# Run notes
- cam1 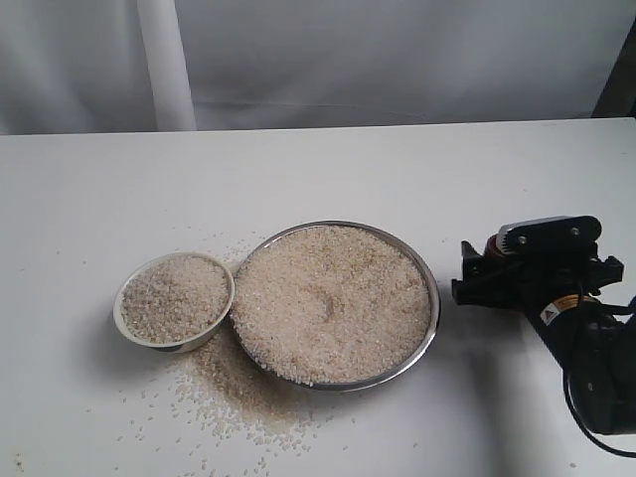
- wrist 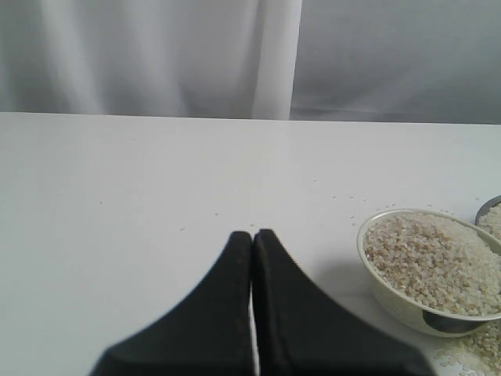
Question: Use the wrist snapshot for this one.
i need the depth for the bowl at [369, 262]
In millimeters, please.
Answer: Around 311mm

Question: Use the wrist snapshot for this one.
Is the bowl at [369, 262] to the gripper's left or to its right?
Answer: Right

